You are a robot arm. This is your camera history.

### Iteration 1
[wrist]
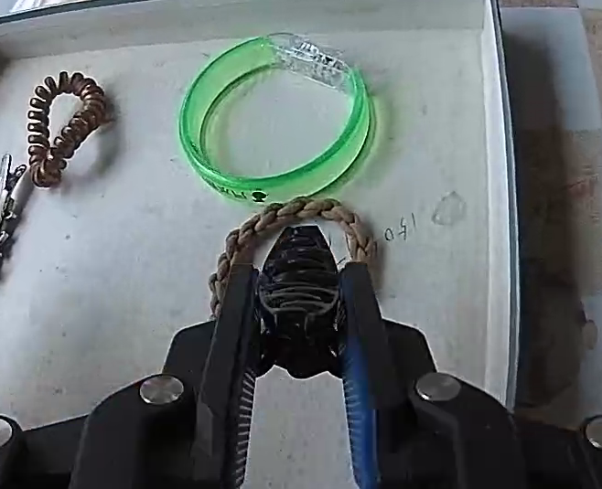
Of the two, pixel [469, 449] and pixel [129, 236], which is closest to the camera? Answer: Pixel [469, 449].
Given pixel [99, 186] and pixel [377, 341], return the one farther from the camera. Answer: Pixel [99, 186].
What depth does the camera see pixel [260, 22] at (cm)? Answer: About 23.7 centimeters.
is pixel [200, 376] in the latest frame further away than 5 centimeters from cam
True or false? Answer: True.

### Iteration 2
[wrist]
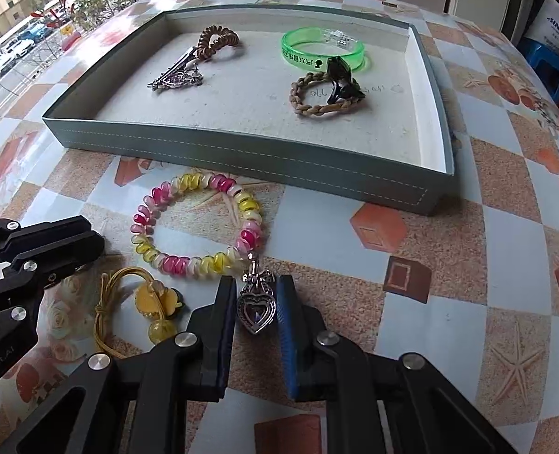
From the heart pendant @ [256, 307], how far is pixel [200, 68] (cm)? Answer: About 21.2 centimeters.
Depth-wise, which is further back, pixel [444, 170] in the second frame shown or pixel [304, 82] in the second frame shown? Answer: Pixel [304, 82] in the second frame shown.

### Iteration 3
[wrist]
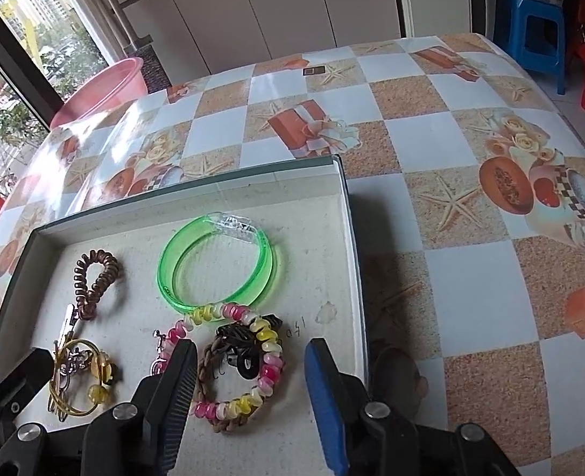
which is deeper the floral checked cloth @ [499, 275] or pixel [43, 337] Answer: Pixel [43, 337].
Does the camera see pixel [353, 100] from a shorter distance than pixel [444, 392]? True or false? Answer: False.
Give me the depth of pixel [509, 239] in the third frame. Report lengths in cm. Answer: About 17.9 centimeters.
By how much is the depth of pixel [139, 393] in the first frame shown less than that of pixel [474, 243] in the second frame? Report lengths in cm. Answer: 5.9 centimeters.
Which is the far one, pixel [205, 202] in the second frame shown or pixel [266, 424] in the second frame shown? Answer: Pixel [205, 202] in the second frame shown.
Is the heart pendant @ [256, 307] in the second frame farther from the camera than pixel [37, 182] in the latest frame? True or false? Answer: False.
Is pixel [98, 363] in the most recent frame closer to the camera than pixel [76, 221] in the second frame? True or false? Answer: False.
